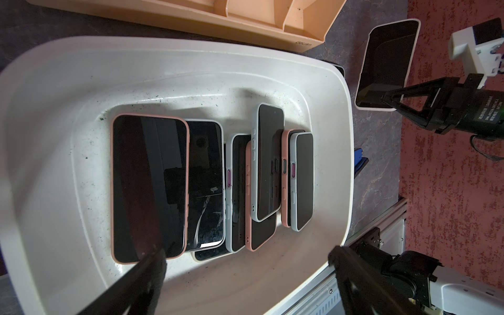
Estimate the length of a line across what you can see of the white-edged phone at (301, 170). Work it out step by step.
Actual size ≈ 14.9 cm
Edge pixels: (301, 132), (302, 228)
Size in the image = √((302 − 301)² + (228 − 132)²) = 96 px
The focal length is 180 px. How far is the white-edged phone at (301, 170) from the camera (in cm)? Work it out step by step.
Depth = focal length × actual size / size in the image = 180 × 14.9 / 96 = 27.9 cm
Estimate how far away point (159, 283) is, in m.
0.09
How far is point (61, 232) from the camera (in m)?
0.14
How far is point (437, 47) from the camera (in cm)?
50.3
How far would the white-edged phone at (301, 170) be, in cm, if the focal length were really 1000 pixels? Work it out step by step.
Depth = focal length × actual size / size in the image = 1000 × 14.9 / 96 = 155.2 cm
